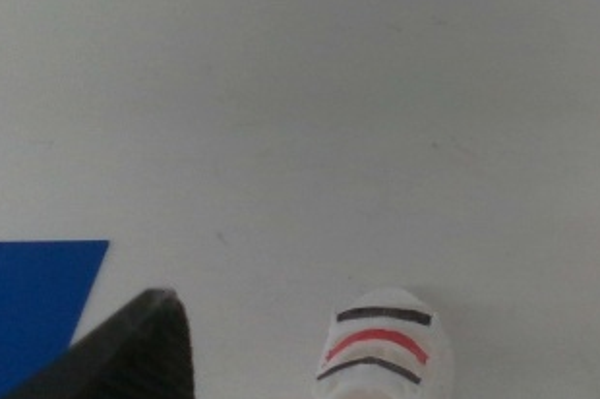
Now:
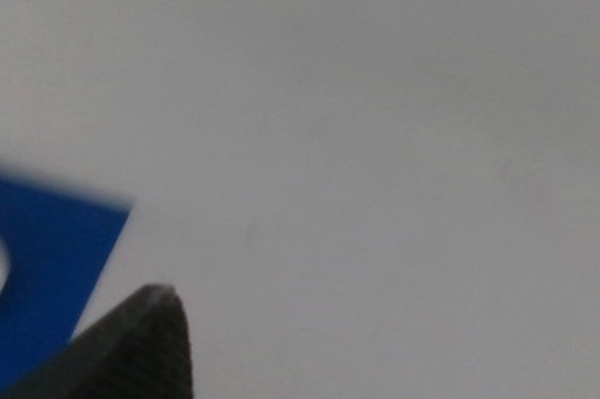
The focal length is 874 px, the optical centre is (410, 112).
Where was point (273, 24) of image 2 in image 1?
[207, 81]
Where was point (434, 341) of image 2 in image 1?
[404, 265]
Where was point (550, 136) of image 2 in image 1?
[469, 105]
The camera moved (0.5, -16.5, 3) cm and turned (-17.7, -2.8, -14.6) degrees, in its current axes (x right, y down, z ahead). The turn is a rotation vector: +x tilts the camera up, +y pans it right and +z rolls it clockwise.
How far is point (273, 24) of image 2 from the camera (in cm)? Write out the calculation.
Match in image 1: (207, 81)
Lens distortion: small
Without the rotation = (207, 81) rotated by (17.7, 2.8, 14.6) degrees = (290, -246)
Parallax in y = -246 - 24 = -270 px
Pixels from centre = -246 - 112 = -358 px
Depth = (focal length × move down - pixels from centre × move ahead) / parallax = (874 × (-16.5) - (-358) × 3) / (-270) = (-14421 - (-1074)) / (-270) = -13347 / (-270) = 49.4 cm
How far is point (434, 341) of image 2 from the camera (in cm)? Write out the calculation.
Match in image 1: (404, 265)
Lens distortion: small
Without the rotation = (404, 265) rotated by (17.7, 2.8, 14.6) degrees = (443, -5)
Parallax in y = -5 - 341 = -346 px
Pixels from centre = -5 - 112 = -117 px
Depth = (focal length × move down - pixels from centre × move ahead) / parallax = (874 × (-16.5) - (-117) × 3) / (-346) = (-14421 - (-351)) / (-346) = -14070 / (-346) = 40.7 cm
